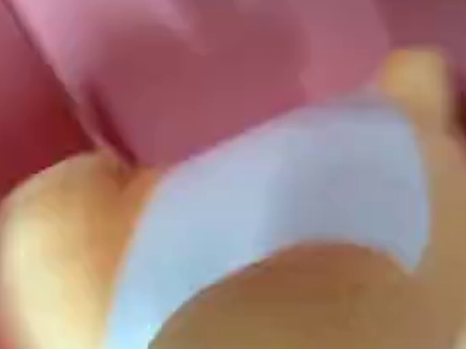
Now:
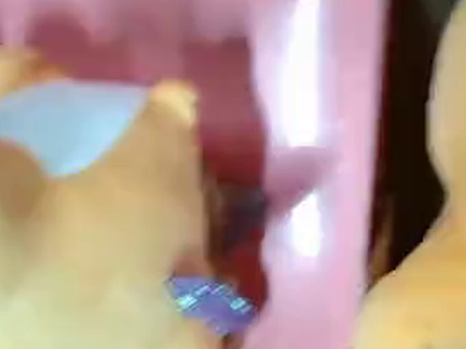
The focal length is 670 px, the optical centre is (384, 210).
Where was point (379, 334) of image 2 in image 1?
out of view
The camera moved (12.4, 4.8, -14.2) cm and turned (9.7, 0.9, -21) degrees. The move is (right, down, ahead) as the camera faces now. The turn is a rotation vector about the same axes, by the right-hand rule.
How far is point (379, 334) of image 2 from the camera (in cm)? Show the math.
Match in image 1: out of view, so can't triangulate
Estimated depth ≈ 26.2 cm
